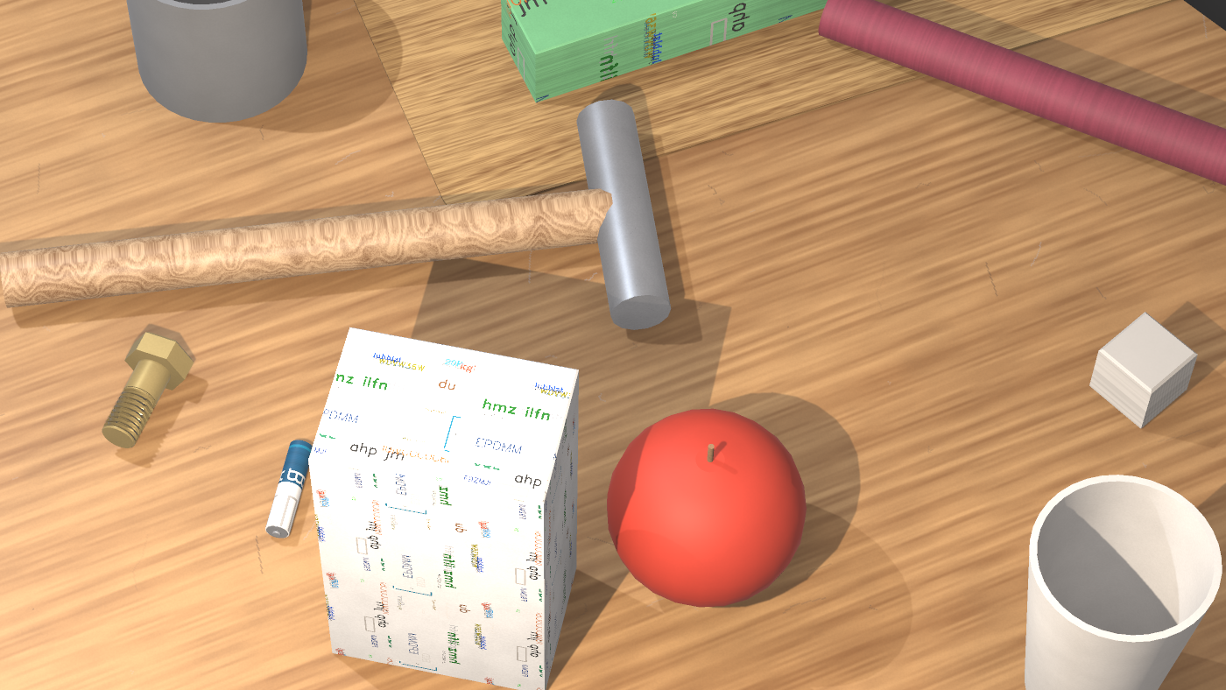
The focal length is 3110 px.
**Guess how far the cup seen at (1116,584) is from the lens.**
1.28 m.

**What's the camera depth reading for the hammer seen at (391,239)?**
1.38 m.

**What's the depth of the cube seen at (1143,369) in this frame?**
1.35 m.

**What distance separates the bolt seen at (145,385) from the camera?**
1.35 m.

**Is the camera more than 0.89 m away from the spot at pixel (580,168)?**
Yep.

**Please report the distance between the lens and the spot at pixel (976,480).**
1.35 m.

